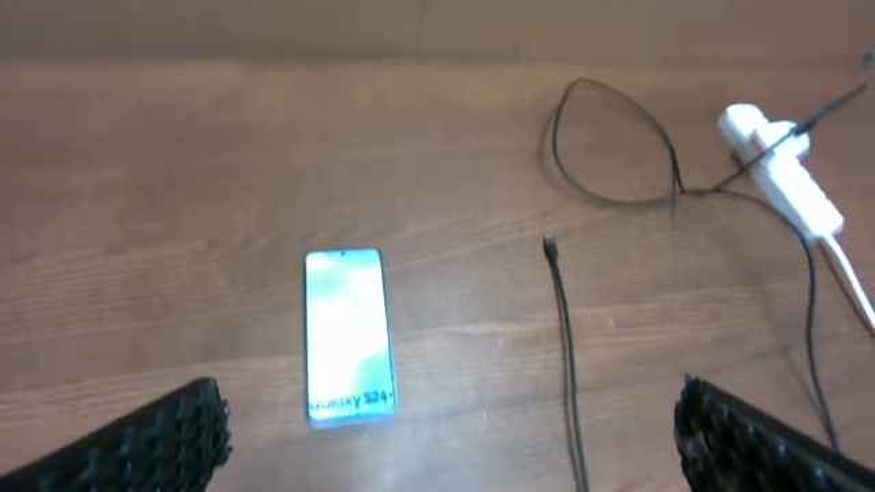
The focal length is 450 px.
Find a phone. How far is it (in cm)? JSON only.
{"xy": [350, 364], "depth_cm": 39.2}
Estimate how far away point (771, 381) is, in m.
0.463
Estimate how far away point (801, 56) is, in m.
0.737
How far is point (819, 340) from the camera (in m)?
0.498
